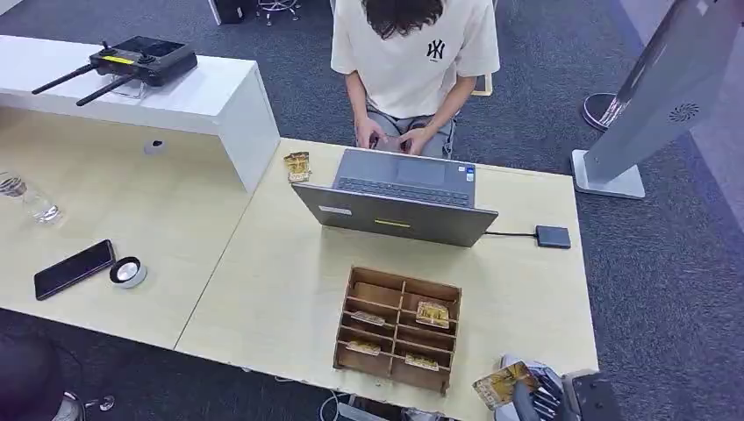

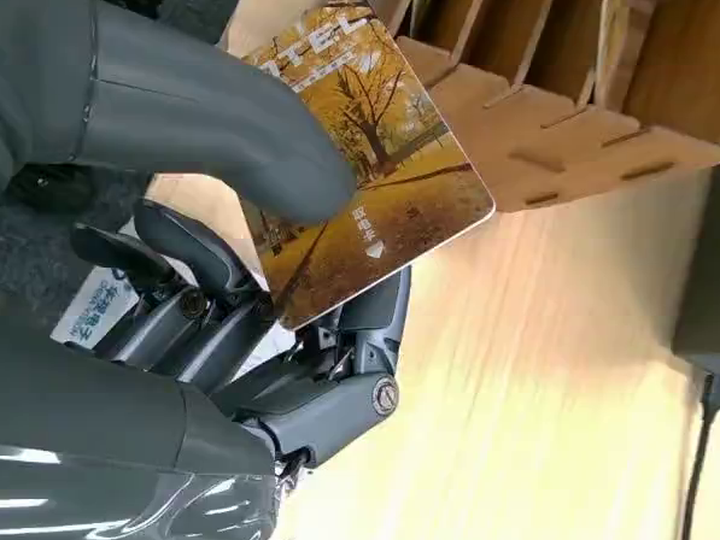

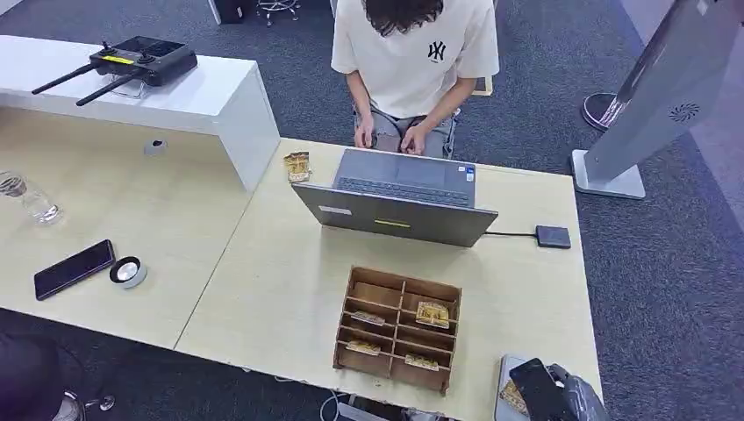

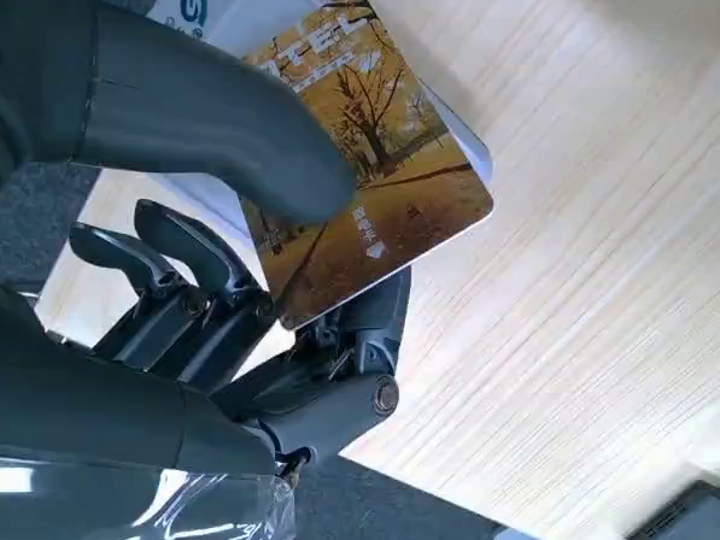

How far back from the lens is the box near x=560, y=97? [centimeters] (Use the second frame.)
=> 19.9cm from the camera.
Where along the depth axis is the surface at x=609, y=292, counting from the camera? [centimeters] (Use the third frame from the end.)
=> About 35.8cm.
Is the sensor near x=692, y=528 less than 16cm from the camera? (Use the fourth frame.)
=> no
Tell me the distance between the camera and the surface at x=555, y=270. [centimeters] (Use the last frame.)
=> 25.0cm, roughly.
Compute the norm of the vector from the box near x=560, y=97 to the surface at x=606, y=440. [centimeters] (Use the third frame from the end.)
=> About 25.2cm.
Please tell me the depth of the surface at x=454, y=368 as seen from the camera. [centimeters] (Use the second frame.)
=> Looks like 30.2cm.
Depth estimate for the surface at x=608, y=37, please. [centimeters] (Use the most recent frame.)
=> That's 20.1cm.
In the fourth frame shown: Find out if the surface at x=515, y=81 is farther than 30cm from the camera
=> no
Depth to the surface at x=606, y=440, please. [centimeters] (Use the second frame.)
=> The depth is 35.0cm.
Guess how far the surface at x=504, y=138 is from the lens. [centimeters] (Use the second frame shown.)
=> Estimated at 23.7cm.
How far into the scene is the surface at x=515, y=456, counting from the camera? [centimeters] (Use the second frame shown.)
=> Depth: 31.8cm.
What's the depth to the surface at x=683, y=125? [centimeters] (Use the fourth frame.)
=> The surface at x=683, y=125 sits about 22.2cm away.
